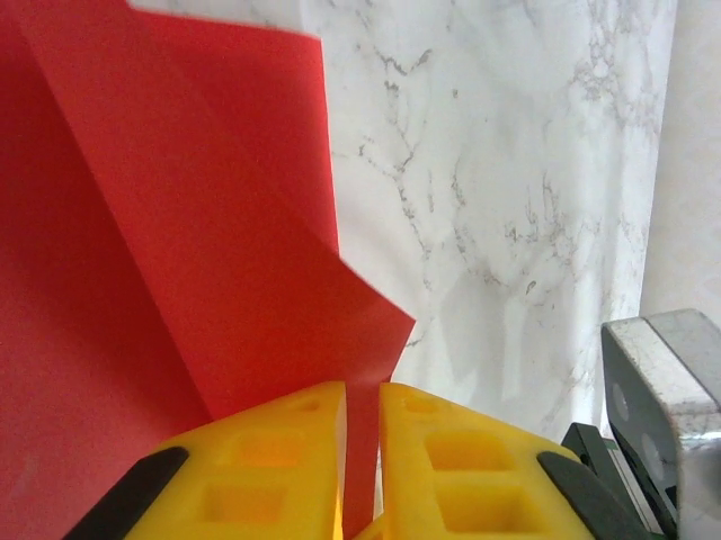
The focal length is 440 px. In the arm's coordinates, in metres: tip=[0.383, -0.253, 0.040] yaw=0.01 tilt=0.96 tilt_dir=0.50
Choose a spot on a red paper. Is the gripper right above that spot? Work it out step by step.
Red paper: pixel (266, 315)
Spot straight below the gripper: (358, 403)
Error right in the image ≈ -0.022 m
Error up in the image ≈ 0.023 m
Image right, in the arm's axes = (cos(yaw), sin(yaw)) = (cos(0.01), sin(0.01)) = (1.000, 0.010)
Image up, in the arm's axes = (-sin(yaw), cos(yaw)) = (-0.010, 1.000)
Move = error right × image right + error up × image up = -0.022 × (1.000, 0.010) + 0.023 × (-0.010, 1.000) = (-0.022, 0.023) m
New position = tip + move = (0.383, -0.253) + (-0.022, 0.023) = (0.361, -0.230) m
Distance to move = √((-0.022)² + 0.023²) = 0.032 m
Lined up (within 0.02 m)? 0.032 ≥ 0.02, so no
